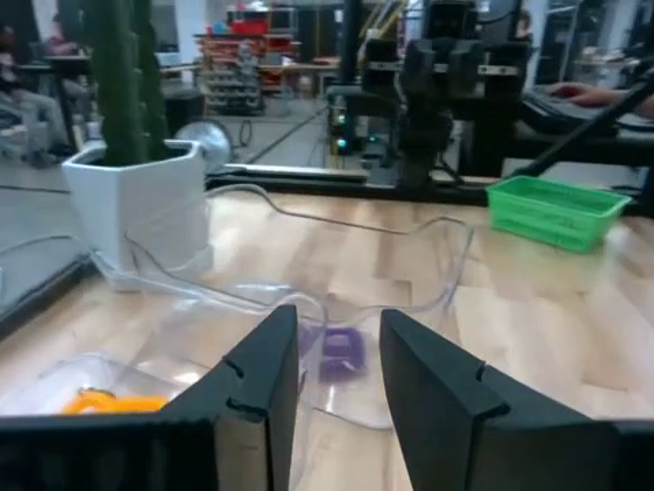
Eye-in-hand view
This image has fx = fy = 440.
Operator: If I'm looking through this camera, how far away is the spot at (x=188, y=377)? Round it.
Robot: Close to 0.29 m.
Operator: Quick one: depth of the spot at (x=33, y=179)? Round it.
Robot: 2.98 m, roughly.
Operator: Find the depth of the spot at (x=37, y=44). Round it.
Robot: I'd estimate 3.16 m.
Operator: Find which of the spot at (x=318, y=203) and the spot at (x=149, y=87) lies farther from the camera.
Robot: It would be the spot at (x=318, y=203).
